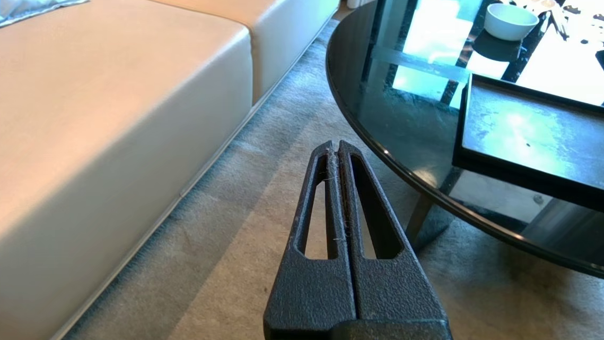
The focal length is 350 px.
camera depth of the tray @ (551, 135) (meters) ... 0.581
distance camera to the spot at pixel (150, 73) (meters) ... 0.676
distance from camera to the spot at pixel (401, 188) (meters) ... 1.087
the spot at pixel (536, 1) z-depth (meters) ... 1.021
